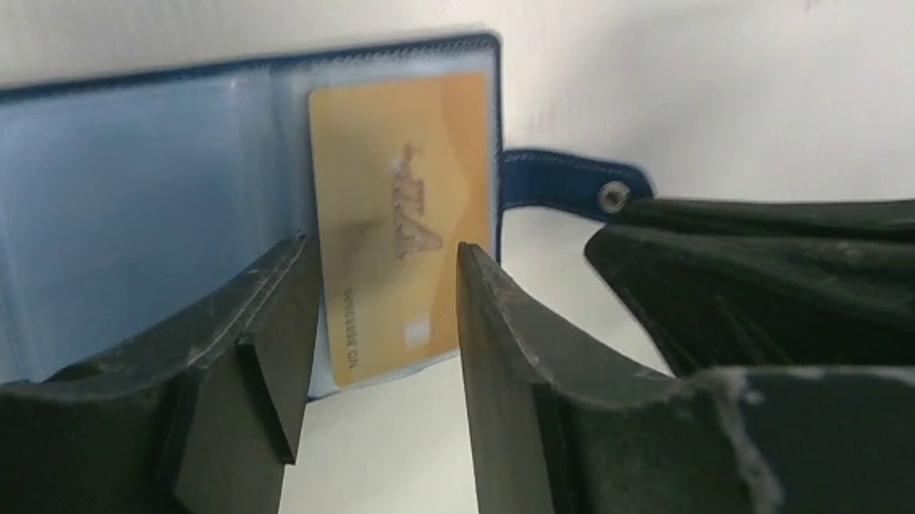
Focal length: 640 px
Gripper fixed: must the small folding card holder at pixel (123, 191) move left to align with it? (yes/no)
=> no
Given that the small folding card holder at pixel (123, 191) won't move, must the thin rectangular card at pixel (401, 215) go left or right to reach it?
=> left
